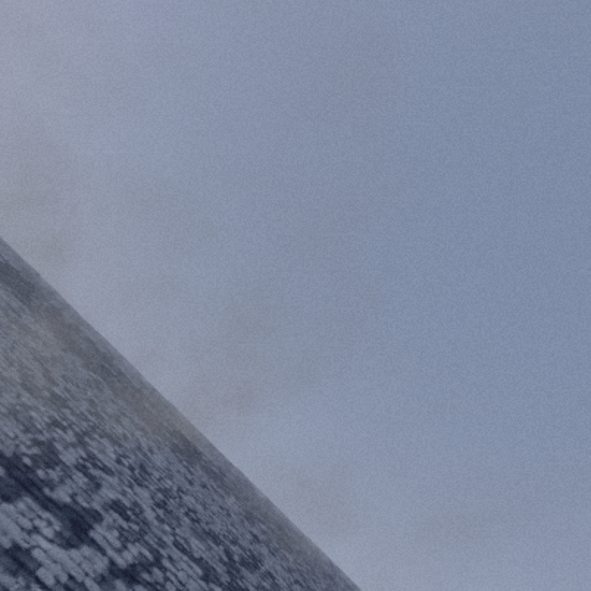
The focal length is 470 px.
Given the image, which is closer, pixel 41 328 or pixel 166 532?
pixel 166 532

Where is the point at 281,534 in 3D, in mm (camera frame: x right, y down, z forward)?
(-321, 5375, 9906)

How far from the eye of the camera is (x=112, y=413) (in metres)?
8.43

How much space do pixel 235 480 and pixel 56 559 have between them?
5835 mm

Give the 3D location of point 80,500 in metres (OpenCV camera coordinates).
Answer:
(-2.88, 2.75, 5.71)

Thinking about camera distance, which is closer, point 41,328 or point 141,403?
point 41,328

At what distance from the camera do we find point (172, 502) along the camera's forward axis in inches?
295

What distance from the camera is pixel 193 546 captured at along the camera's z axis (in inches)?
271

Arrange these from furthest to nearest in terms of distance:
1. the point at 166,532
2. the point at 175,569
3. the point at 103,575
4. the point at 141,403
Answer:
the point at 141,403 > the point at 166,532 > the point at 175,569 > the point at 103,575

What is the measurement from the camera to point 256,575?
7.66 metres

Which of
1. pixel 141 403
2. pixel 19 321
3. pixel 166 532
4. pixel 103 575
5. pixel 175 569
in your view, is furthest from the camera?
pixel 141 403

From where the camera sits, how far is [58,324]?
9776 millimetres

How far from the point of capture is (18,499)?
16.1ft

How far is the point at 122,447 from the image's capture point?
769cm

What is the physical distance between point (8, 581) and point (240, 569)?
435cm

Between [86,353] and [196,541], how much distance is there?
4825 mm

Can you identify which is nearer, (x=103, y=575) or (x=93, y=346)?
(x=103, y=575)

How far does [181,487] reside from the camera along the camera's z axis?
8.16m

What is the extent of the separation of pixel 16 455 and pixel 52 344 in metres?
3.73

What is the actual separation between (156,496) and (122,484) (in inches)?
28.7

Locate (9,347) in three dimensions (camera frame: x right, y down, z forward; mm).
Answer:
(-4890, 914, 7507)

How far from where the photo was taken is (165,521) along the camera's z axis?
6861 mm

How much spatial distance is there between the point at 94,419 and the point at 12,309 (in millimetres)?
2974
